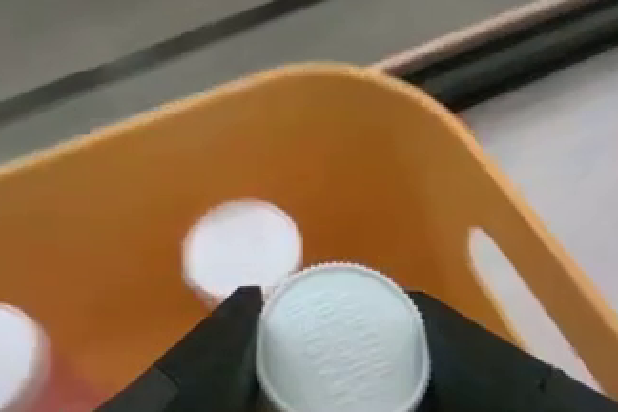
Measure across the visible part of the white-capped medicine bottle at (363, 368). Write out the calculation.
Actual span ≈ 2.4 cm
Edges: (263, 392), (428, 353)
Apparent span = √((428 - 263)² + (392 - 353)²) = 170 px
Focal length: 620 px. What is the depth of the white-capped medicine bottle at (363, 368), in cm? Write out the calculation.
Distance from the camera = focal length × actual span / apparent span = 620 × 2.4 / 170 = 8.8 cm
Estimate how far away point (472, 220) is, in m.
0.13
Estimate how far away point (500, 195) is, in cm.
11.9
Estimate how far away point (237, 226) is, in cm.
13.8
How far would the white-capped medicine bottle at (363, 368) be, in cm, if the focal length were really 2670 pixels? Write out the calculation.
Distance from the camera = focal length × actual span / apparent span = 2670 × 2.4 / 170 = 37.7 cm
